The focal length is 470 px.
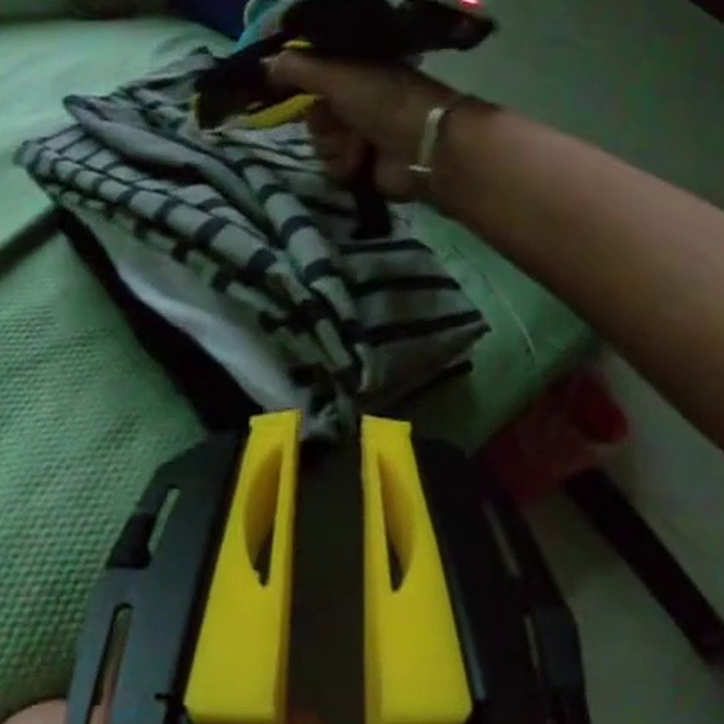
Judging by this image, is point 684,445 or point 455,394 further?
point 684,445

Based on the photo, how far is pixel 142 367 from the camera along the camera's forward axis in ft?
1.34

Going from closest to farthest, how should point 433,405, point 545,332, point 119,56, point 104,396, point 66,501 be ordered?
point 66,501, point 104,396, point 433,405, point 545,332, point 119,56

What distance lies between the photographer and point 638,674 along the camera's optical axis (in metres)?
1.06

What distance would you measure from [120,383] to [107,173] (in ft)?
0.62

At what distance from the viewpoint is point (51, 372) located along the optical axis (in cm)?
37.1

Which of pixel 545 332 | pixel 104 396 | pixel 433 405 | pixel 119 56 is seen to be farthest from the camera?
pixel 119 56

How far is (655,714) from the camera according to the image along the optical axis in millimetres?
992

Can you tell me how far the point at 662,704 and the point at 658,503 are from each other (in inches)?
24.97

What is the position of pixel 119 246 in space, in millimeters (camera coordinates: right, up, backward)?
(-187, 96, -341)

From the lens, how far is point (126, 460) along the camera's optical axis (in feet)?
1.13

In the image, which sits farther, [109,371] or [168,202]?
[109,371]

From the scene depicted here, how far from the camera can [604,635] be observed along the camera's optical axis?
1103 millimetres

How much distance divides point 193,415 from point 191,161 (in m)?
0.22

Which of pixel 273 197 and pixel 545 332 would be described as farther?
pixel 545 332

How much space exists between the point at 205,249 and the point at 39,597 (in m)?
0.27

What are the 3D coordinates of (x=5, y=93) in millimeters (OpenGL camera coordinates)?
(-676, 563, -704)

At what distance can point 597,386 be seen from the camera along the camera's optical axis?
3.898ft

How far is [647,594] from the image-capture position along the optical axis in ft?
4.16

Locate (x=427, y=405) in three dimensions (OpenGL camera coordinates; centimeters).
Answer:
(7.9, -5.0, -56.7)

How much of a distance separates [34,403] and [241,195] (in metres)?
0.24

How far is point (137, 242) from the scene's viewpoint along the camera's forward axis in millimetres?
338

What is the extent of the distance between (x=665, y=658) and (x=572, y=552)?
520mm
